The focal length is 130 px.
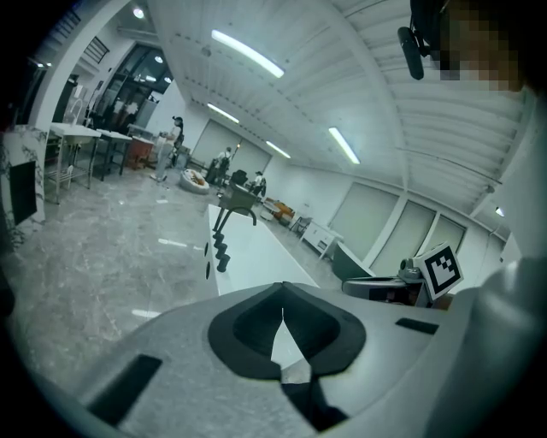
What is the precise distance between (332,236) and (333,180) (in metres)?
2.173

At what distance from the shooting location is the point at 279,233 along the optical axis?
3656 mm

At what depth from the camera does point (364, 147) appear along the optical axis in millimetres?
2351

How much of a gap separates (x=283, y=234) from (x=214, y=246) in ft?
10.155

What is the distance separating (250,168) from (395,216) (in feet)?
18.625

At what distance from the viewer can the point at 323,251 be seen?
132.18 inches

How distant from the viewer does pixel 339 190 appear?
4.074m

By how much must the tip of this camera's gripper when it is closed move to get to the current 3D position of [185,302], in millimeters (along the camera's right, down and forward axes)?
(-708, 593, 668)

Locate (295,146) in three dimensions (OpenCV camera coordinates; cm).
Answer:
(71.4, -272.3, 445.0)

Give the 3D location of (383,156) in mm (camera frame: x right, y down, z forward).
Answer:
(2343, -1365, 2187)

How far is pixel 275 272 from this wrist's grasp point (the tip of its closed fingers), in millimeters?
1206

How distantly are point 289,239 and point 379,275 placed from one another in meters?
2.575

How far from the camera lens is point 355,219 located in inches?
136.81

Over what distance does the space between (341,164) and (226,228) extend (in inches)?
159.58

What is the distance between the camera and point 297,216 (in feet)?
15.516

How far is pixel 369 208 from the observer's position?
3255 mm

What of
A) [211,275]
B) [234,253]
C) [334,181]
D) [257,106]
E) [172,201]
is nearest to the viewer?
[211,275]

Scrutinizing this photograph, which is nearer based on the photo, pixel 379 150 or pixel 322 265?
pixel 379 150

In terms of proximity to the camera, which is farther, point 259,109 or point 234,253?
point 259,109

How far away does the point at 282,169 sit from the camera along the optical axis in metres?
5.908

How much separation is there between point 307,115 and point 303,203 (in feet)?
9.905

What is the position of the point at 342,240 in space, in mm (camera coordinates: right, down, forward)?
(1907, 626, 3470)

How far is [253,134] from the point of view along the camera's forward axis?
5.216 metres

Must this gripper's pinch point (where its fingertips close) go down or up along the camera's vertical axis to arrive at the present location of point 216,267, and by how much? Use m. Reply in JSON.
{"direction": "down", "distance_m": 0.189}

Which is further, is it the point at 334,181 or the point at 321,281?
the point at 334,181

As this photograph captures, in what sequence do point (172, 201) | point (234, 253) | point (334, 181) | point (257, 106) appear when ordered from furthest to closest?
point (334, 181) > point (257, 106) > point (172, 201) > point (234, 253)

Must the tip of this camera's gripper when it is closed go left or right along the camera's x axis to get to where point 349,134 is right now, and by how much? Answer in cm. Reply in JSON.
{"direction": "right", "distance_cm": 157.3}
